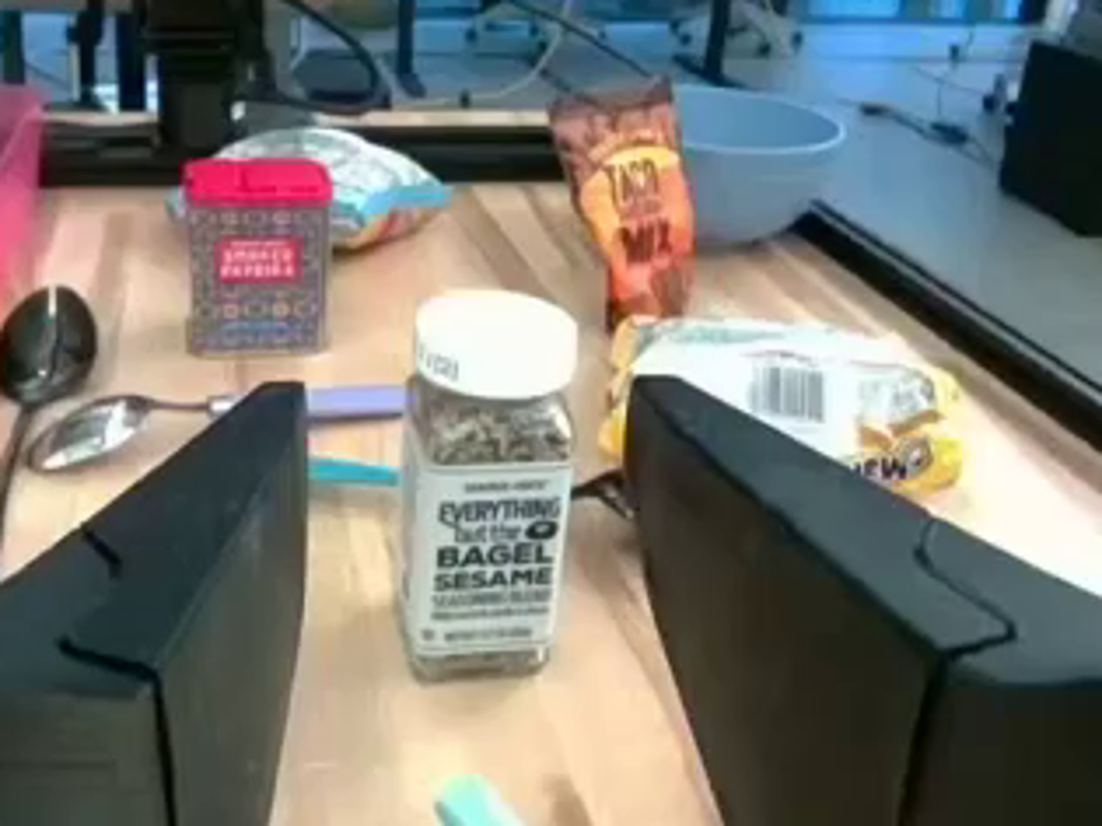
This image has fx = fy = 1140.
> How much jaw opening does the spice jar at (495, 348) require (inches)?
1.8 inches
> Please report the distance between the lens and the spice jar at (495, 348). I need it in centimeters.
30.4 centimeters
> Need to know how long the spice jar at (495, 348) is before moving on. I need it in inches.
4.4 inches
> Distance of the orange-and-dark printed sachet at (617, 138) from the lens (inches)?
21.8 inches
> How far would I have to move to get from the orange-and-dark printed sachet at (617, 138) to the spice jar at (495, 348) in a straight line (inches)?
10.8 inches
